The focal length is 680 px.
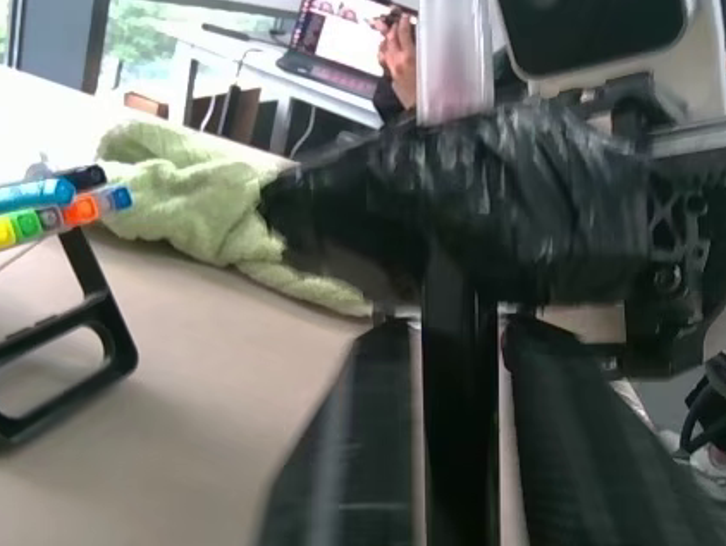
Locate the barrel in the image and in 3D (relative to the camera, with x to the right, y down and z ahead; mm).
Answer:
[461, 457], at (14, 25, 91)

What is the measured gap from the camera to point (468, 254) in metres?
0.087

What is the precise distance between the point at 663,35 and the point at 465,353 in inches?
3.21

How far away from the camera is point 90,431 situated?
260 millimetres

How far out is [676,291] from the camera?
0.122 metres

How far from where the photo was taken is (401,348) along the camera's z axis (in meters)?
0.089

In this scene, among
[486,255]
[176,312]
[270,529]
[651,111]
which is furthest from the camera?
[176,312]

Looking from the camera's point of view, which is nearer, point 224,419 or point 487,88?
point 487,88

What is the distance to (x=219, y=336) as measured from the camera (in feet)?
1.142

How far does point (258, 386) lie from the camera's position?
0.318m

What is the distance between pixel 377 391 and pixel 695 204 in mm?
79

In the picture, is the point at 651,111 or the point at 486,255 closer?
the point at 486,255

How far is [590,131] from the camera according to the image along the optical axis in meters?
0.101

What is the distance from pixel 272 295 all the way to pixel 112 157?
0.138 metres

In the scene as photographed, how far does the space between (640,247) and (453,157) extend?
0.029 meters

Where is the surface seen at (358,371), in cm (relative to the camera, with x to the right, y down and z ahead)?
(0.0, 1.2, 8.4)

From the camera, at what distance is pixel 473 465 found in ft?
0.297

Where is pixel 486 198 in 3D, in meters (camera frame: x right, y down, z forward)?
(0.016, -0.009, 0.088)
